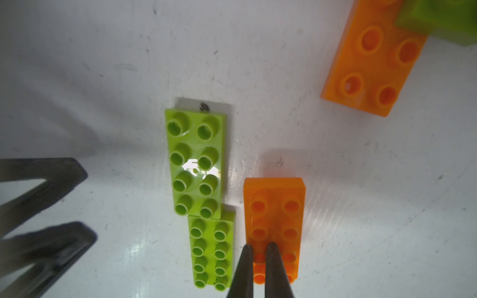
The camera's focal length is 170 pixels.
Query: The green brick at column 212, row 247 left of the hand? (Y/N)
Result: Y
Query: Should the robot move its gripper left or right to get away from the lone orange brick at column 275, row 213?
Result: left
Query: Based on this camera view, which vertical direction (down or up) increases the gripper's clearance from the lone orange brick at column 275, row 213?
Result: down
Query: Moving the gripper 30 millimeters ahead, are its fingertips carried past the green brick at column 212, row 247? (Y/N)
Result: Y
